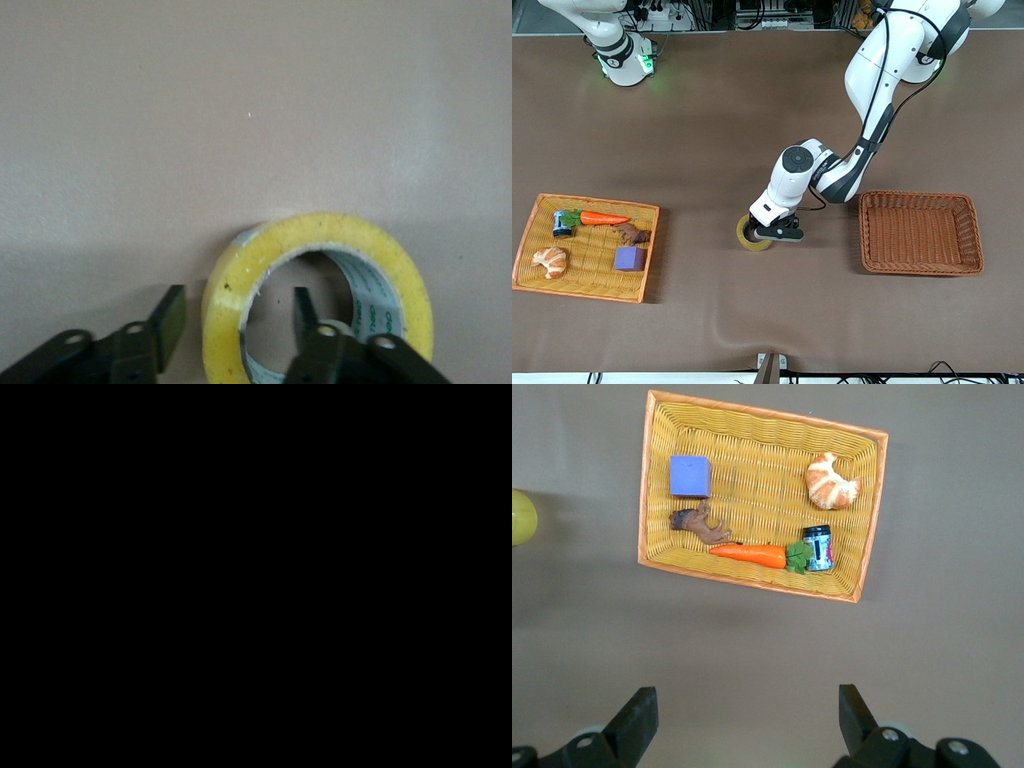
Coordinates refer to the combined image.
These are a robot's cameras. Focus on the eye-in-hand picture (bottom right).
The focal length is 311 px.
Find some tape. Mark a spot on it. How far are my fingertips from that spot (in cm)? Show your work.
Where the fingertips would meet: at (749, 689), depth ~ 16.4 cm
Tape: at (521, 516), depth ~ 55.5 cm
Forward = object depth - fingertip depth = 55.5 - 16.4 = 39.1 cm
Right of the fingertips ~ -43.8 cm
Down from the fingertips ~ -16.9 cm
Total distance = sqrt(forward**2 + right**2 + down**2) = sqrt(39.1**2 + (-43.8)**2 + (-16.9)**2) = 61.1 cm
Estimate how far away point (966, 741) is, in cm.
9.6
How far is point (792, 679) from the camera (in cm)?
62.4
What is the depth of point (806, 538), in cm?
54.7
